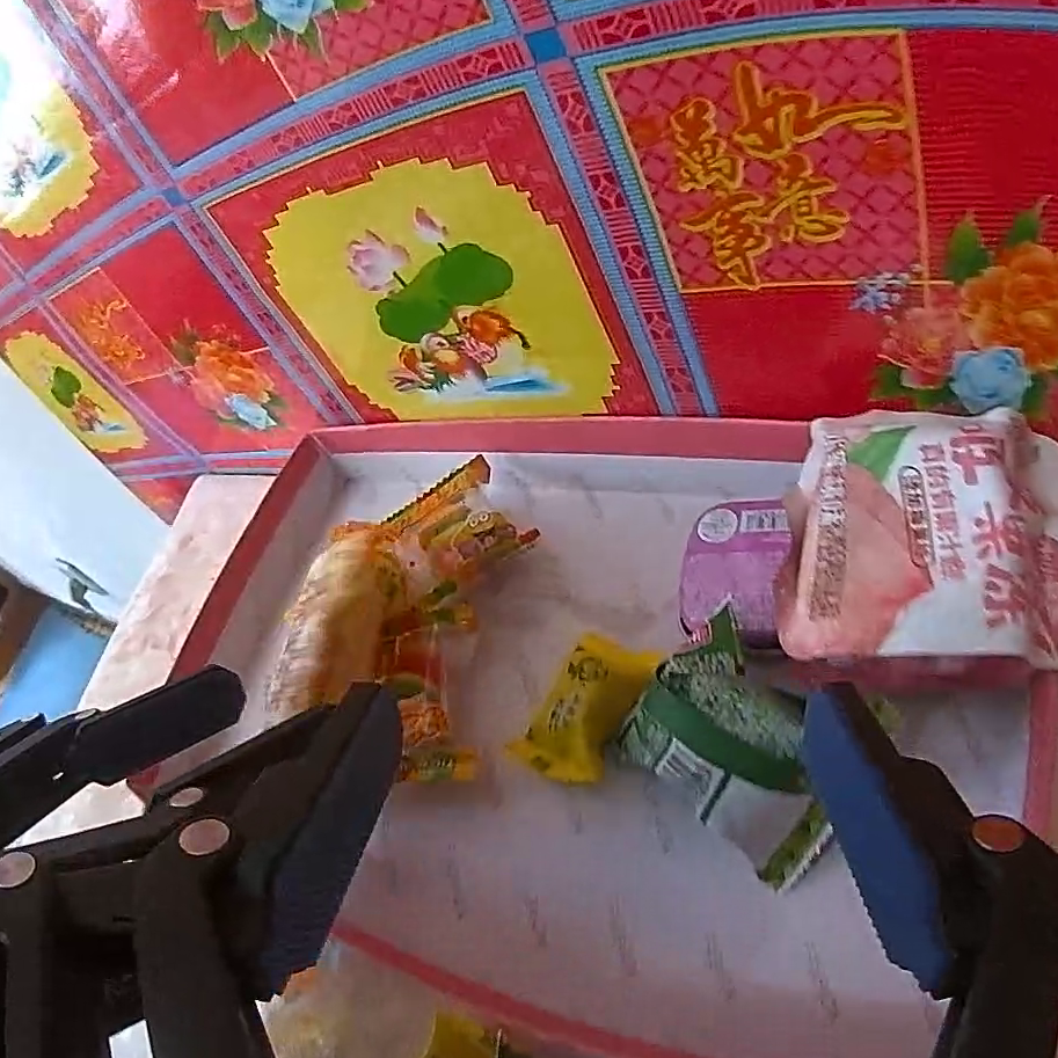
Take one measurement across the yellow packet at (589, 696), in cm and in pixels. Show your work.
True span ≈ 4.3 cm
Edge pixels: (546, 779), (617, 644)
Apparent span = √((617 - 546)² + (779 - 644)²) = 153 px
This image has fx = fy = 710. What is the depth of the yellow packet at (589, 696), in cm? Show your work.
Distance = focal length · true span / apparent span = 710 · 4.3 / 153 = 20.0 cm
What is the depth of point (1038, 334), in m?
0.154
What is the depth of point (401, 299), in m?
0.212
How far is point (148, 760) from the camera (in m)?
0.155
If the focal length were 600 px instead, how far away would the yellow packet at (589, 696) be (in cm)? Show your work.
Distance = focal length · true span / apparent span = 600 · 4.3 / 153 = 16.9 cm
